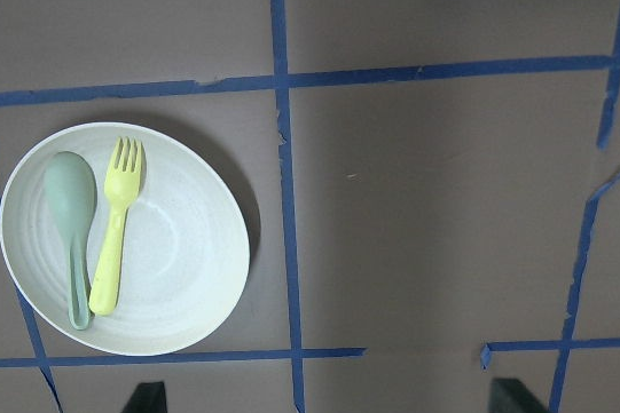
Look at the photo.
Question: I need to center on the fork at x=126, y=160. Shift left or right?
Answer: Left

Question: Should the arm shift up or down, in the image from its camera, to be aimed at the spoon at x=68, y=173?
Answer: Up

Question: I need to know whether the plate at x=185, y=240 is less than 700 mm from the hand's fingertips.
Answer: Yes

Question: how much to nudge the hand left or right for the spoon
Answer: Left by 188 mm

